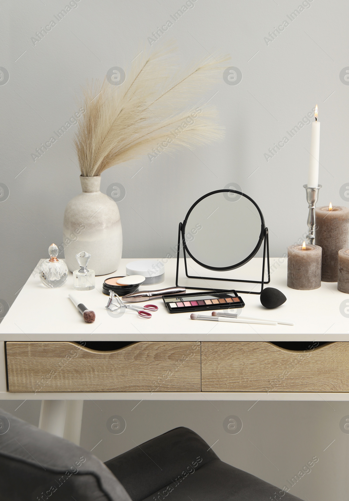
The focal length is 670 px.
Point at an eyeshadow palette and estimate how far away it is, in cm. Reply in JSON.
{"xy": [202, 301], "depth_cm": 126.6}
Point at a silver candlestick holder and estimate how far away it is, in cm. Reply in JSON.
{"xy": [311, 214], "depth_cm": 139.0}
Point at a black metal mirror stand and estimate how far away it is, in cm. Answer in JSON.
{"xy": [225, 279], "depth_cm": 137.0}
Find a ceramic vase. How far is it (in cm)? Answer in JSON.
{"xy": [92, 229], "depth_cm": 137.7}
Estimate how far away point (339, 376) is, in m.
1.169
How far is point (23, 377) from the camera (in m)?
1.173
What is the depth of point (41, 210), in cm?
156.2
